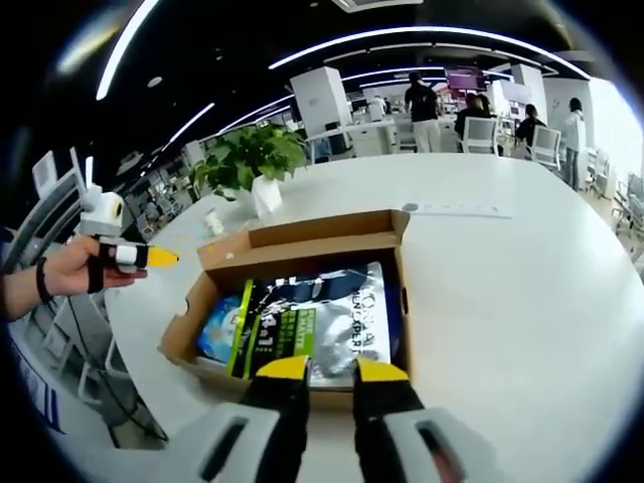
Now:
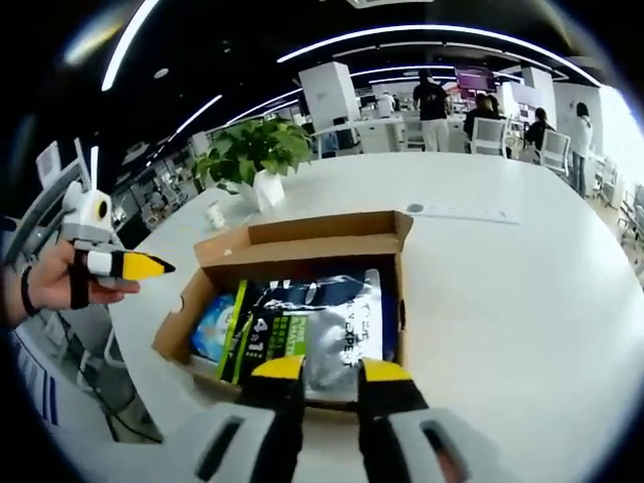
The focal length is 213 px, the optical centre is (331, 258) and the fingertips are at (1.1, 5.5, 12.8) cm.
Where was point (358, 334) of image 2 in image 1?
[365, 323]
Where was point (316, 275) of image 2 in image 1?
[320, 270]
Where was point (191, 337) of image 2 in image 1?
[197, 339]
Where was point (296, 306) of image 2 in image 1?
[303, 301]
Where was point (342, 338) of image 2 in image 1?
[350, 327]
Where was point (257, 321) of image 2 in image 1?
[265, 317]
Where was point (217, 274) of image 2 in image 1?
[221, 276]
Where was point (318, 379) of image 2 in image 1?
[327, 368]
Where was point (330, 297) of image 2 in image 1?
[335, 290]
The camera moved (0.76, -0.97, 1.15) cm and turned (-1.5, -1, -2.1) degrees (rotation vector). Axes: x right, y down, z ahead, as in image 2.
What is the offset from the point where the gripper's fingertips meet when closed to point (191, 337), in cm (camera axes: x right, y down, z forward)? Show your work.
Match in image 1: (197, 339)
Lens distortion: too large to triangulate
Estimated depth: about 24.6 cm
Right of the camera: about -20.3 cm
Down from the camera: about 11.5 cm
Offset = (right, down, depth) - fingertips = (-20.3, 11.5, 24.6) - (1.1, 5.5, 12.8) = (-21.4, 6.0, 11.8) cm
Between the fingers? no
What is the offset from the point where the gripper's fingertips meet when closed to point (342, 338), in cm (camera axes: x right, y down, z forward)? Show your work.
Match in image 1: (350, 327)
Lens distortion: too large to triangulate
Estimated depth: about 16.1 cm
Right of the camera: about 0.9 cm
Down from the camera: about 6.4 cm
Offset = (right, down, depth) - fingertips = (0.9, 6.4, 16.1) - (1.1, 5.5, 12.8) = (-0.2, 0.9, 3.3) cm
Between the fingers? no
